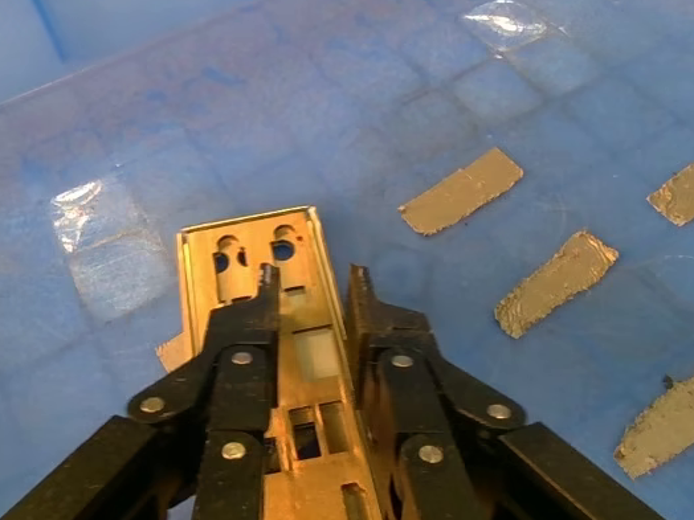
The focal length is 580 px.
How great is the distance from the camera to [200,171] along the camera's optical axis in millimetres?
229

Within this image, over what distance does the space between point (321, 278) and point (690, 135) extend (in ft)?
0.511

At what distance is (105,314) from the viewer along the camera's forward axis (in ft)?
0.625

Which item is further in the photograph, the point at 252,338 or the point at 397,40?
the point at 397,40

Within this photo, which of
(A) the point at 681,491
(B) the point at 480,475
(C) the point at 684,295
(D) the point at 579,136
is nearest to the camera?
(B) the point at 480,475

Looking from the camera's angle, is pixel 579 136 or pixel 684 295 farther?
pixel 579 136

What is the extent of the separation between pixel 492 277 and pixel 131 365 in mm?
123

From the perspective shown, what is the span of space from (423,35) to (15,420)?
0.768ft

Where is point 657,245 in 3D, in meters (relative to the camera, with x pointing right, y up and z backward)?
(0.104, 0.005, -0.205)

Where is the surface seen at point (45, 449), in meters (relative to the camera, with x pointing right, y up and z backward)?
(-0.092, -0.058, -0.164)

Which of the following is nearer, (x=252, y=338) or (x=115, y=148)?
(x=252, y=338)

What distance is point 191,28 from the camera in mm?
283

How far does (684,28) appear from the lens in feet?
0.901

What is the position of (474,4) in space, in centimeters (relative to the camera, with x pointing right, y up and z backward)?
(6.0, 12.3, -28.9)

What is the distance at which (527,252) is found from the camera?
20.4cm

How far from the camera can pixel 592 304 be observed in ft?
0.631

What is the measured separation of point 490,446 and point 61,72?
25.7 cm

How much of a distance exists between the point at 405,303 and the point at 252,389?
94 mm

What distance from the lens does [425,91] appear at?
254 millimetres

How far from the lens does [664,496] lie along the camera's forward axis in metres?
0.159

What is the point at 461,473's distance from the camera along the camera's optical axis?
90mm

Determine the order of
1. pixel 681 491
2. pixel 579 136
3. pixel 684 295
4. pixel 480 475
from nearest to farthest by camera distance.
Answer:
pixel 480 475 < pixel 681 491 < pixel 684 295 < pixel 579 136

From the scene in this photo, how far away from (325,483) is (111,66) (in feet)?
0.718
